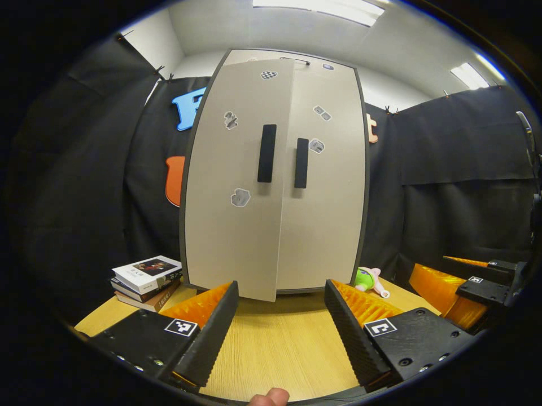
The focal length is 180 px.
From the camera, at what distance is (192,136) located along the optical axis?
1.380ft

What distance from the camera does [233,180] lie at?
39.0 centimetres

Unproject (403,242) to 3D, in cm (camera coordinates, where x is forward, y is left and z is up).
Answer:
(99.1, -93.0, -31.5)

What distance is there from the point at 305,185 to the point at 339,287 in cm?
31.3

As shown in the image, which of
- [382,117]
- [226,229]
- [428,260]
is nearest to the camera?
[226,229]

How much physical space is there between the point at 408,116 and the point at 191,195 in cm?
148.5

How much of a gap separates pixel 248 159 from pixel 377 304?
369 millimetres

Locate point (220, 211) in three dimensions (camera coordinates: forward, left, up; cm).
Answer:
(39.6, 11.5, -2.2)

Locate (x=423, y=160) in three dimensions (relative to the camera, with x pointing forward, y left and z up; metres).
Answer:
(0.846, -0.995, 0.327)

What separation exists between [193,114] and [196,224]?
84.2 cm

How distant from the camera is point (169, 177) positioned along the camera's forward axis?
32.53 inches

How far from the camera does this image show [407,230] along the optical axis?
0.975 meters

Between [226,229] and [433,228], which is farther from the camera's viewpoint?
[433,228]

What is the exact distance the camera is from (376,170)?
989mm

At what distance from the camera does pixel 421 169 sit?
865 mm

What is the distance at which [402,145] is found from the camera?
989 mm

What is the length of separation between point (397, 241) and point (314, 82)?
1248mm

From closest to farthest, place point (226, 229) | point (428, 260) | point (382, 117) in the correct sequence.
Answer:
1. point (226, 229)
2. point (428, 260)
3. point (382, 117)

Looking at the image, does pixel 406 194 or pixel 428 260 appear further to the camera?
pixel 406 194

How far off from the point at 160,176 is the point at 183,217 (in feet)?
1.865

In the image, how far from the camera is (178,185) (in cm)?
84.4

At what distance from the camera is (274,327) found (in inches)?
15.49

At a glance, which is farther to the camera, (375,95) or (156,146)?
(375,95)
